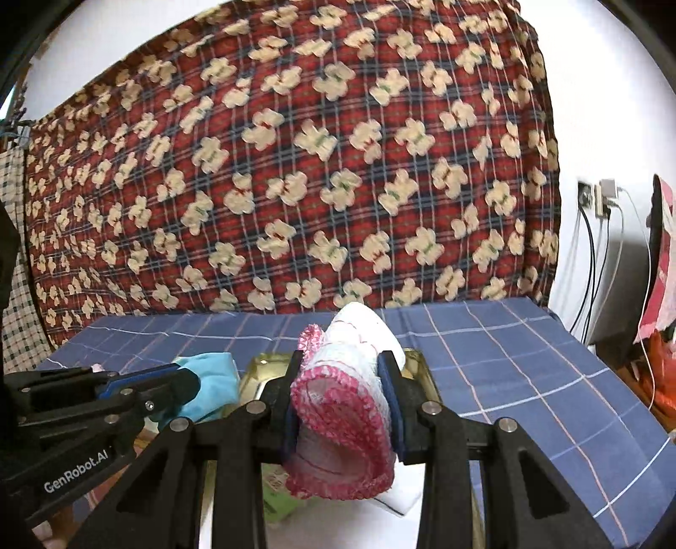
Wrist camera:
For this image, determine the depth of the spot at pixel (471,213). Give it in mm. No need to be exact. Digits only.
Answer:
443
The spot at pixel (273,90) — depth? Give it in mm. No need to be exact. Digits only.
Answer:
344
How far back from the lens is the spot at pixel (204,330)? Give it in mm. No need to be exact. Digits only.
Answer:
455
distance from camera to the spot at pixel (549,177)? Give it in mm. No need to be exact. Digits only.
Answer:
373
For this image, determine the depth of the spot at pixel (236,282). Give it in mm. No need to be exact. Digits only.
Answer:
495
the depth at the spot at pixel (438,137)? Give it in mm. No need to be exact. Digits only.
Answer:
396
The spot at pixel (377,91) is how far from the camera? Give it in mm. No need to be exact. Digits only.
Answer:
365
Find the distance between the spot at pixel (549,177) and the spot at pixel (471,213). Give it in mm. No need to be exact. Digits only.
Answer:
216
